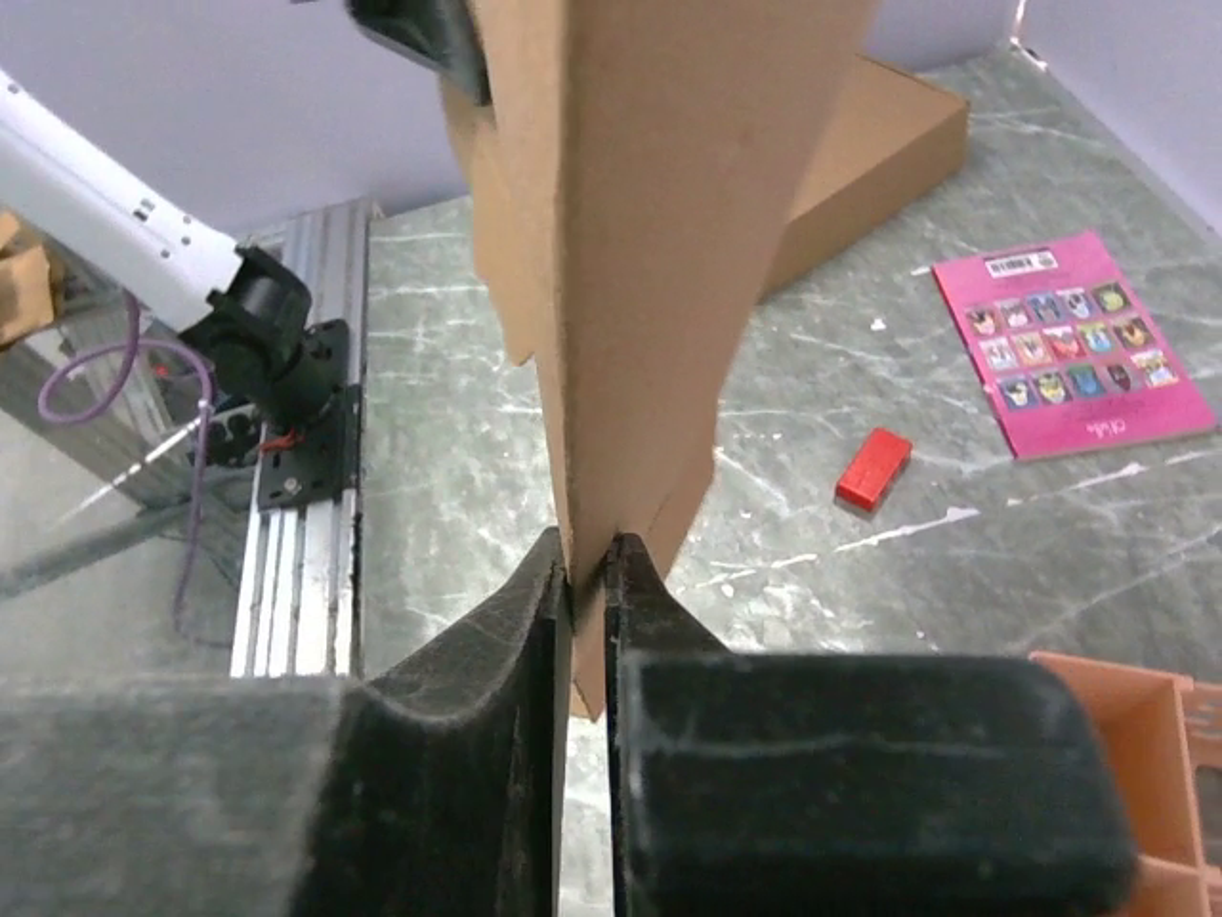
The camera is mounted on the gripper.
- If the fingers spread to 7 cm, is the red block seen at (x=875, y=470) narrow enough for them?
[A] Yes
[B] No
- A
- In the picture, would the red block seen at (x=875, y=470) be moved right or left to get to the pink booklet seen at (x=1072, y=342)?
[A] right
[B] left
- A
- Which way, right or left, should the larger carton seen at (x=879, y=144) be shifted to be centred horizontally in the image?
[A] right
[B] left
- B
